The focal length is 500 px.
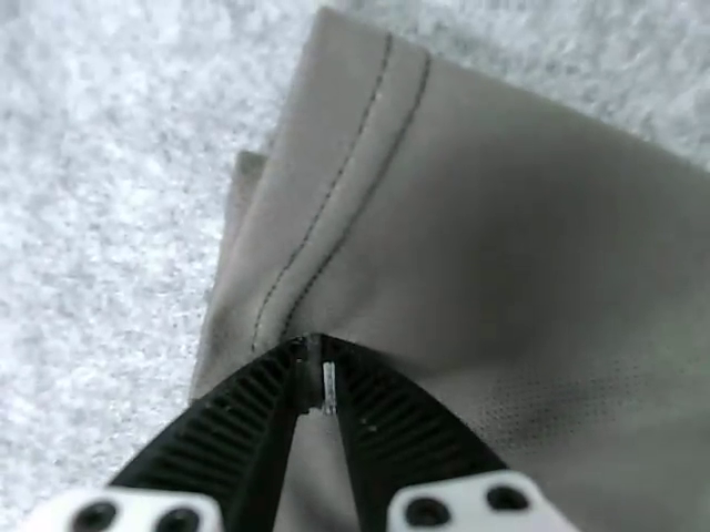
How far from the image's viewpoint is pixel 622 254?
0.10 m

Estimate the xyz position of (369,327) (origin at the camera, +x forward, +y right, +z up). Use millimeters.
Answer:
(110, 6, -15)

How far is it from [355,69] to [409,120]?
1.3cm

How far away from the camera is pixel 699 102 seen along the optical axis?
88 millimetres

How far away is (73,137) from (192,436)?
0.06 m

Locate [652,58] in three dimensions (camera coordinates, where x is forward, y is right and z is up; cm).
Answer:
(8.4, 5.2, 3.3)

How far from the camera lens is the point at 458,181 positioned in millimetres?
94

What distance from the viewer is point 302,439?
0.12m

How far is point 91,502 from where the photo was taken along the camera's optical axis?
7.3 cm

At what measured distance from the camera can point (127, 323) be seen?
4.28 inches

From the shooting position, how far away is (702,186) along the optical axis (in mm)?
92

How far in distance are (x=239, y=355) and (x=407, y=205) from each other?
0.162 feet

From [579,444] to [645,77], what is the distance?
3.15 inches

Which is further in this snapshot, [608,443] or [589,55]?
[608,443]

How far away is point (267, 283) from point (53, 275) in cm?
4.3

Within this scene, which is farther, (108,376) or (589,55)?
(108,376)

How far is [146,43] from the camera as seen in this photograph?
0.08 metres

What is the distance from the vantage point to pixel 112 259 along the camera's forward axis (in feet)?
0.33

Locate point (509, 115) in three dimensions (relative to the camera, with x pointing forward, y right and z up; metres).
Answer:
(0.088, 0.029, 0.025)

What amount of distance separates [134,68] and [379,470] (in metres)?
0.08

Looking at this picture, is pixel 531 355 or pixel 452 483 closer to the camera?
pixel 452 483
